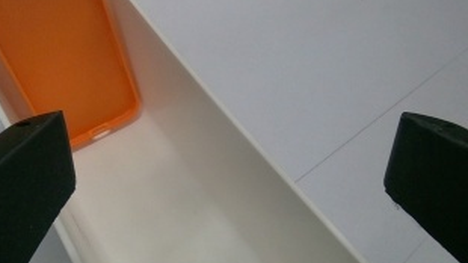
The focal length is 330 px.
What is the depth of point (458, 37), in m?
0.377
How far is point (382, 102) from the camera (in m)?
0.311
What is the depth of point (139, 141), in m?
0.257
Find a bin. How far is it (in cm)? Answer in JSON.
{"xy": [206, 198], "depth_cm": 23.8}
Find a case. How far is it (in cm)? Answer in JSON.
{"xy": [59, 55], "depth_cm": 21.9}
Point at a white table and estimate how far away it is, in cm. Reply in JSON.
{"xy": [343, 55], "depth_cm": 33.9}
